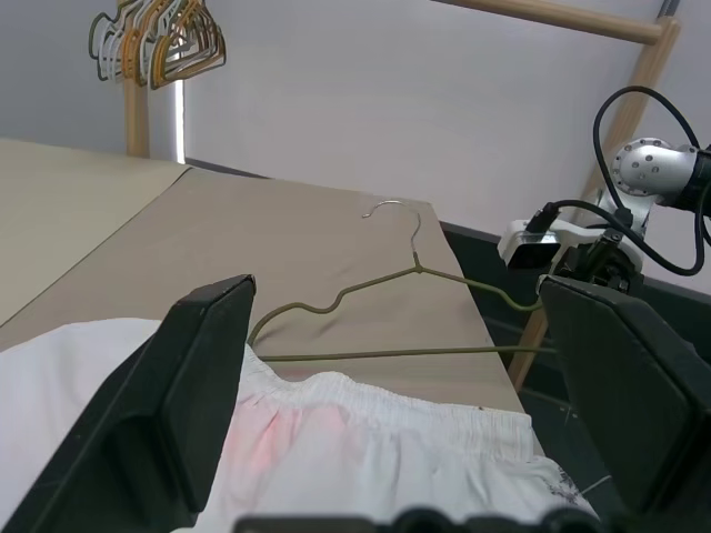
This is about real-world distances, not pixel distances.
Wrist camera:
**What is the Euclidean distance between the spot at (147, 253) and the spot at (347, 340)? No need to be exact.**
Looks like 236 mm.

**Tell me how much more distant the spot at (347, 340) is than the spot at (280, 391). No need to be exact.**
Approximately 86 mm.

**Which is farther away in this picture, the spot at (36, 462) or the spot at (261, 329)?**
Probably the spot at (261, 329).

